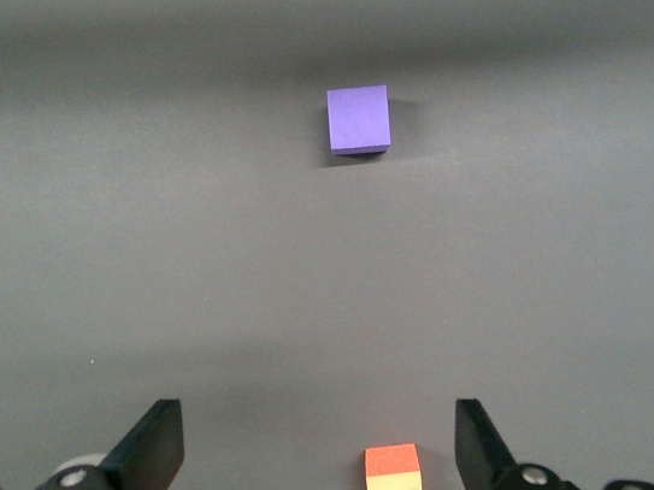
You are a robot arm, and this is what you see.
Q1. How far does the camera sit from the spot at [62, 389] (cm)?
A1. Approximately 58 cm.

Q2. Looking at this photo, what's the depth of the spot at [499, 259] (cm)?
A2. 53 cm.

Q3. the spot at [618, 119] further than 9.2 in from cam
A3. yep

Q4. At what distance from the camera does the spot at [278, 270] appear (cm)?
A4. Its depth is about 55 cm.

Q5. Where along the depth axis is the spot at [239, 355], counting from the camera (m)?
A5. Roughly 0.56 m.

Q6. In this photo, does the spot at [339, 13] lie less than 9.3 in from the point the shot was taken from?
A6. nope

